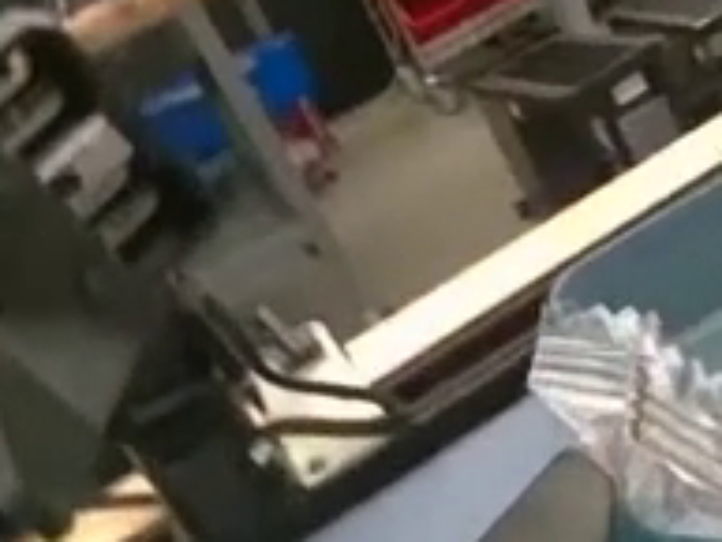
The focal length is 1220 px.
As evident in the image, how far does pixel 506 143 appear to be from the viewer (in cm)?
254.5

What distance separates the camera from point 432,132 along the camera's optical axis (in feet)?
12.998

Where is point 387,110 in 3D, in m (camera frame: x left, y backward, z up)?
(-0.110, -4.292, 0.561)

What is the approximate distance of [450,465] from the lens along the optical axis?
56.2cm

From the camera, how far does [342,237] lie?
11.348ft

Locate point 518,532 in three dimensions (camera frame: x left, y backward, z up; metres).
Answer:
(-0.011, -0.085, -0.019)

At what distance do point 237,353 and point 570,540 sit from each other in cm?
50.5

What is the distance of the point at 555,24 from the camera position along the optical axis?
3.326 meters

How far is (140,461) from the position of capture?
1.884ft

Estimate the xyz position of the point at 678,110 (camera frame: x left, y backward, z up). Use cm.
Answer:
(-59.2, -218.7, 29.8)

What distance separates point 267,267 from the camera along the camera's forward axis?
335.7cm

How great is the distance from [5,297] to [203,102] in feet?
10.693

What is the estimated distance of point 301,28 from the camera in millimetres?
4249

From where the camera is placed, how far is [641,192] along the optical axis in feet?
2.442
